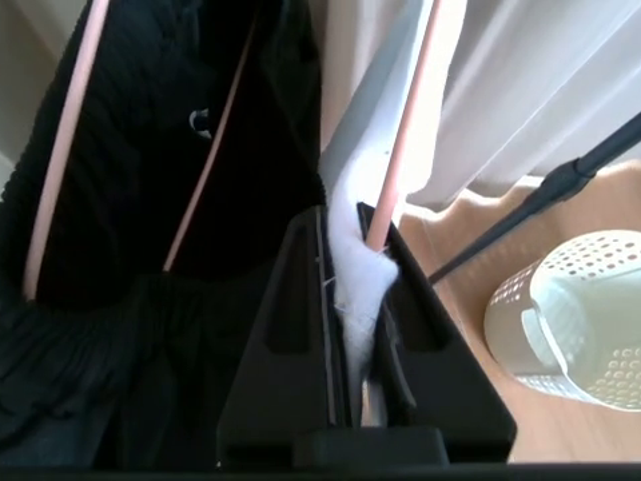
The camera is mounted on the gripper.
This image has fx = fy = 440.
does the point at (618, 378) sit closer to the lens than the point at (605, 198) does
Return JSON.

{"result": true}

What distance is the point at (590, 310) from the camera at, in feet? Return JSON.

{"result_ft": 3.9}

The point at (454, 206) — depth, in feet? Return JSON.

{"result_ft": 4.2}

